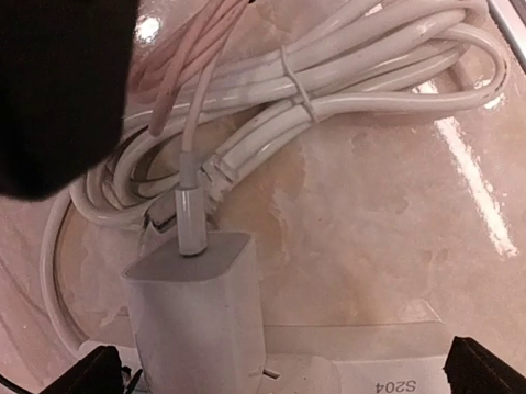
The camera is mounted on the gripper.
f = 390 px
Q1. fingers to the white square adapter at [196, 318] how far
(in centimeters) Roughly is fine. Digits only.
A1. 3

